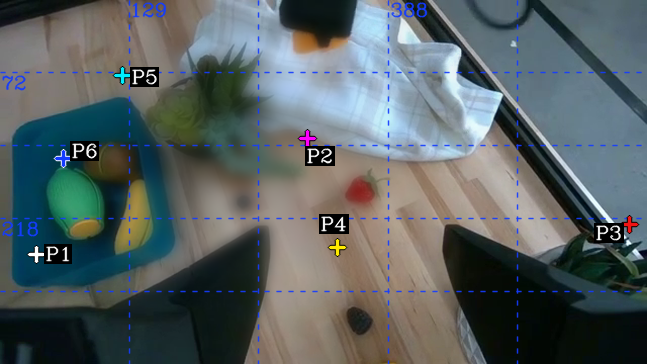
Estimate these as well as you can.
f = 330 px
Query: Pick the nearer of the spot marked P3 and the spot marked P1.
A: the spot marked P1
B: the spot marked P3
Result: A
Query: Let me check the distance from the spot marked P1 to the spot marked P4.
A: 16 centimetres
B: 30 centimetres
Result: B
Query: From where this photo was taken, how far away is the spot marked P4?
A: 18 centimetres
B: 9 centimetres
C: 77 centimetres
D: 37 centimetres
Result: D
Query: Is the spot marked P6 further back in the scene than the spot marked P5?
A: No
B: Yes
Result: A
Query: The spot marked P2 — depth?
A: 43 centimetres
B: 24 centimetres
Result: A
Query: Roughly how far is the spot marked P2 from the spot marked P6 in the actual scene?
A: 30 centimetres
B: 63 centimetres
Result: A
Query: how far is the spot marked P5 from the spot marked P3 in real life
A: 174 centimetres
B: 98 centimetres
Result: A
